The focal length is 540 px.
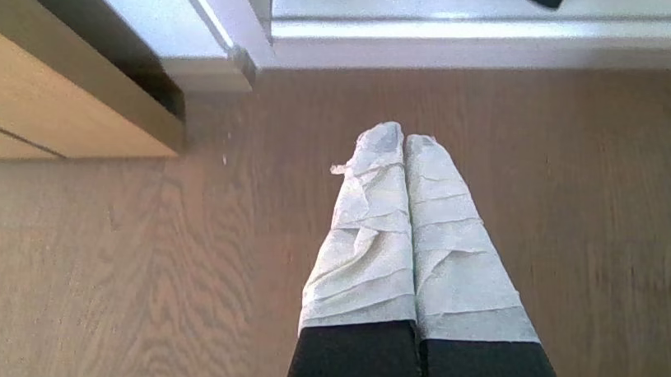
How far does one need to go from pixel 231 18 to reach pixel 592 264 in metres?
0.510

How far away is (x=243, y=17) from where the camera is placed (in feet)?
1.953

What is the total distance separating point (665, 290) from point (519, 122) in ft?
0.860

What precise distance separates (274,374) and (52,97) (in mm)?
385

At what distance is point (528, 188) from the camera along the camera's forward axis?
0.657 m

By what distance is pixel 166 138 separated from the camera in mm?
657

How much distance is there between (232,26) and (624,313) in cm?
56.6

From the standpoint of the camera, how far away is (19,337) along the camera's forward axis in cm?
67.2

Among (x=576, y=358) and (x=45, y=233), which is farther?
(x=45, y=233)

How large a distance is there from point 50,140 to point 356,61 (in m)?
0.391

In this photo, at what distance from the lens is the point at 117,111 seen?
0.541 metres

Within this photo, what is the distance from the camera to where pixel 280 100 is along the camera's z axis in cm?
70.3

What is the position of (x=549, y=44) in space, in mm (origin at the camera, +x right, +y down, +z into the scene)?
(267, -179, 648)

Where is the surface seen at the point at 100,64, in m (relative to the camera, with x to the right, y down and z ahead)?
(-0.223, -0.118, 0.505)

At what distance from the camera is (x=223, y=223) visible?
0.676 m

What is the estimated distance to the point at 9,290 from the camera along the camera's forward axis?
2.245 feet

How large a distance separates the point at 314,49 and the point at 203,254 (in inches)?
11.58

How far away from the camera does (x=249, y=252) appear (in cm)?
66.6

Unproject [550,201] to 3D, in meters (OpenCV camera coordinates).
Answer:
(0.266, 0.015, 0.651)
